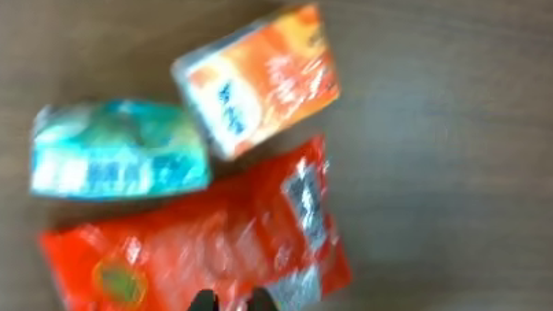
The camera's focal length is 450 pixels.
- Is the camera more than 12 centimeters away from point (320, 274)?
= Yes.
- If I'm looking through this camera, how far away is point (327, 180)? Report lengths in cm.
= 28.0
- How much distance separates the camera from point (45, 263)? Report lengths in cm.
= 22.8
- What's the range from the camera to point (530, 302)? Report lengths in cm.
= 38.9
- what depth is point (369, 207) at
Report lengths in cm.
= 29.8
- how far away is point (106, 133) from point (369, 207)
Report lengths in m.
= 0.183
